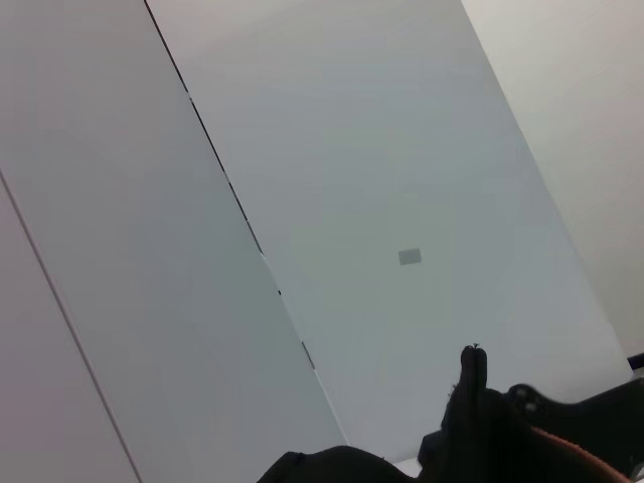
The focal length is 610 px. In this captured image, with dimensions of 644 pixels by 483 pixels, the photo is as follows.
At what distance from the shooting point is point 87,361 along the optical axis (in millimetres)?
556

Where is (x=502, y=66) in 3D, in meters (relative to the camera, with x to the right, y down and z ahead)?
(0.588, -0.559, 1.941)

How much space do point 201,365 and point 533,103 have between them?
1586 mm

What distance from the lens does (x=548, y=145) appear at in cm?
193.0

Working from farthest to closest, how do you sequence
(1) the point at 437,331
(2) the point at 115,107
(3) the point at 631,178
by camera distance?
(3) the point at 631,178, (1) the point at 437,331, (2) the point at 115,107

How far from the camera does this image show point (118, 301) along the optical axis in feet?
2.04

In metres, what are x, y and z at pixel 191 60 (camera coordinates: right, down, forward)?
(-0.186, -0.277, 0.929)

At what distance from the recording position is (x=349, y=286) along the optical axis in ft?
2.98

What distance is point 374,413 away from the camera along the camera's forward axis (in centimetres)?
91.4

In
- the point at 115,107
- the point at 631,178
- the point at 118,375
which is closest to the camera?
the point at 118,375

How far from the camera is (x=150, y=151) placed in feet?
2.57

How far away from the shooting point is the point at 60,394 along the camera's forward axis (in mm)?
516

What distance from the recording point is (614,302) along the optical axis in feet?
6.33

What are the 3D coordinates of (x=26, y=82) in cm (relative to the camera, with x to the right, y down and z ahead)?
(-29.4, -16.6, 63.0)

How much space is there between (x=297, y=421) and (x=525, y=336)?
33.4 cm

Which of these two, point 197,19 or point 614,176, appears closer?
point 197,19

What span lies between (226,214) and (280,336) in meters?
0.19

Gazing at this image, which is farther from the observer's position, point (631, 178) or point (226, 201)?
point (631, 178)

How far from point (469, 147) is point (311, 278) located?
11.62 inches

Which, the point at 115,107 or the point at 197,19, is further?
the point at 197,19

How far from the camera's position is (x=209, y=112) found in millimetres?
931

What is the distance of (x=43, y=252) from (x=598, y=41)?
5.989 feet

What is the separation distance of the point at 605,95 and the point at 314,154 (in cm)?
136.2
